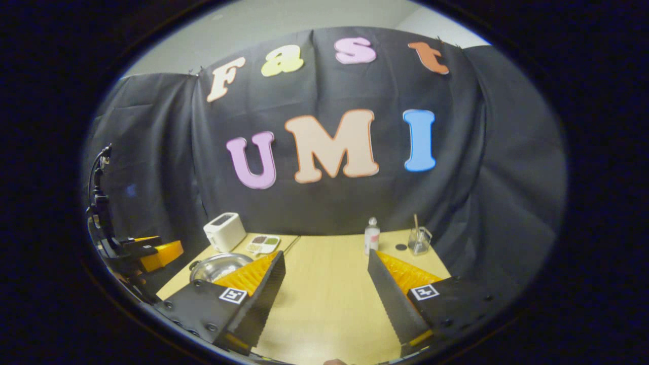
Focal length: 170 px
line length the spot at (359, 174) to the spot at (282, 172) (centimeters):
34.8
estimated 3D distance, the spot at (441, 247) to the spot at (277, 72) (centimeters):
144.3
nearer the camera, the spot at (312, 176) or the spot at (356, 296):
spot at (356, 296)
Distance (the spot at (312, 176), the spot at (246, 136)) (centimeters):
39.8
